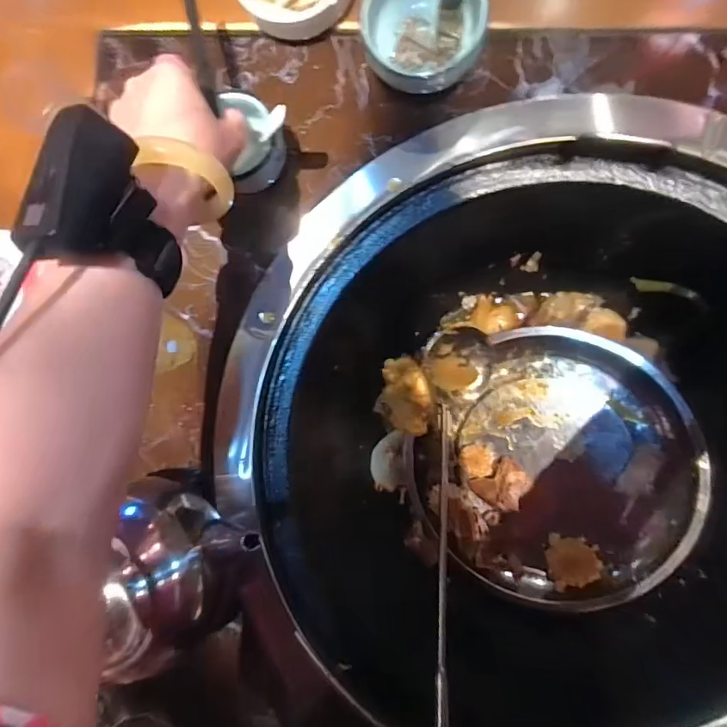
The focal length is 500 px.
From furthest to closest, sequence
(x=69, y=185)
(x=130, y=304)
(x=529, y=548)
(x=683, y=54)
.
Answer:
(x=529, y=548) → (x=683, y=54) → (x=130, y=304) → (x=69, y=185)

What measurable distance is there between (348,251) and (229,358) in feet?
0.468

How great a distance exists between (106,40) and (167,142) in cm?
27.8

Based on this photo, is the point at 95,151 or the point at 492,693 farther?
the point at 492,693

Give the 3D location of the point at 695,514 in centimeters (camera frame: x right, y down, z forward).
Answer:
(30.5, 13.9, 46.7)

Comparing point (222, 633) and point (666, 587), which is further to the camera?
point (666, 587)

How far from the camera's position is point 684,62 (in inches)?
15.77

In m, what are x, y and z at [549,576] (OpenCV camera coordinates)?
(0.187, 0.215, 0.513)

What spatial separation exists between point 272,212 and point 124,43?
0.218m

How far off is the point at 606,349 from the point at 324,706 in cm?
40.6

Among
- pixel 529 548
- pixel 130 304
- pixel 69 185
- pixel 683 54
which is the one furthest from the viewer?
pixel 529 548

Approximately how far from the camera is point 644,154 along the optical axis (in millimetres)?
412

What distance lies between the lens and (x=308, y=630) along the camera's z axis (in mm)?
440

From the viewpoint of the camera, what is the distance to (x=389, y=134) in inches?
16.99

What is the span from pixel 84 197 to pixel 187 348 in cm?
24.2

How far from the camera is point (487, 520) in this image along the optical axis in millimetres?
530

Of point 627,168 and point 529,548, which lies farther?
point 529,548

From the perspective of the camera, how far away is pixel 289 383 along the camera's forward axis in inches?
17.89

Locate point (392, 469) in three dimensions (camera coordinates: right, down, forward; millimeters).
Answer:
(31, 117, 553)

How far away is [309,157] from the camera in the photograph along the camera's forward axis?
439 mm

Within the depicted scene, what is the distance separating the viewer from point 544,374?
0.520 m

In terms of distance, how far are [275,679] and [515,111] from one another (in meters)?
0.522

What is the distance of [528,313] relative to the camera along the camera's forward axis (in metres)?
0.543
